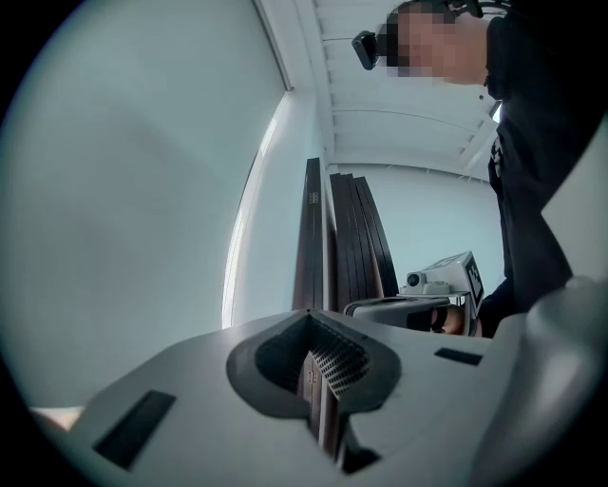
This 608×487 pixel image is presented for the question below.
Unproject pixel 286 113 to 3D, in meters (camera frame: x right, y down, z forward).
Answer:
(-0.126, -0.855, 0.756)

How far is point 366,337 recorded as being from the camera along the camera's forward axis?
0.066 meters

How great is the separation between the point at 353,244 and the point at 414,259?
1231 mm

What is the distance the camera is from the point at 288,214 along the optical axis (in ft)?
1.658

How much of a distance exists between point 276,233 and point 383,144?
1836 mm

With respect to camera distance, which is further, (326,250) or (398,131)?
(398,131)

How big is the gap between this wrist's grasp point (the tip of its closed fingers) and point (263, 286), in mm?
376

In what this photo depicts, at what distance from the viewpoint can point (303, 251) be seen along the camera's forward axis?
0.518 m

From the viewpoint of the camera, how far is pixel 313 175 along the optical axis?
61.8 cm

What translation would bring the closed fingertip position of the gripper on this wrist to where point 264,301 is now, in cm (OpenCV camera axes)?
(-13.9, 13.4, 32.1)

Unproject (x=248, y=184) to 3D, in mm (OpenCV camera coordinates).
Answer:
(-259, -266, 599)

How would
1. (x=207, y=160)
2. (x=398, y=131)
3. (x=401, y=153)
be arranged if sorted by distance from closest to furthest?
(x=207, y=160) → (x=398, y=131) → (x=401, y=153)

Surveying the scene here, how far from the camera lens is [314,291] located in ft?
1.536

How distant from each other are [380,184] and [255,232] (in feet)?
5.752

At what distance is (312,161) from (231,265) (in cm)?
59.7

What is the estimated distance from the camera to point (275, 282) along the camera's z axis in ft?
1.451

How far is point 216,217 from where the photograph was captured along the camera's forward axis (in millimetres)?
471

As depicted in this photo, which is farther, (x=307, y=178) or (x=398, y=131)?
(x=398, y=131)

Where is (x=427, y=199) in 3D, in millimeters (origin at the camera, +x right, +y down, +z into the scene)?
(1551, -554, 1466)

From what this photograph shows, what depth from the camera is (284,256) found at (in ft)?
1.508

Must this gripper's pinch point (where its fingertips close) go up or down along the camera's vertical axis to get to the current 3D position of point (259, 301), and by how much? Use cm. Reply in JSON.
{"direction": "down", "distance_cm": 13.6}

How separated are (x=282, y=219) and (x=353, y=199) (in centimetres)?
36.5

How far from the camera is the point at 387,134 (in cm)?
130.5

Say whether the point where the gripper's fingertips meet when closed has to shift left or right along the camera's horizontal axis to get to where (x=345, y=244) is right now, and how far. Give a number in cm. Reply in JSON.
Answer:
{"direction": "right", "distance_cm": 16.0}

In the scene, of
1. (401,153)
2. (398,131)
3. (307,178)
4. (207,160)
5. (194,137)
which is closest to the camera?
(194,137)

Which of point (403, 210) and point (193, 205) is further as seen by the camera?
point (403, 210)

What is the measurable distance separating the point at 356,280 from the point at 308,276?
0.202 meters
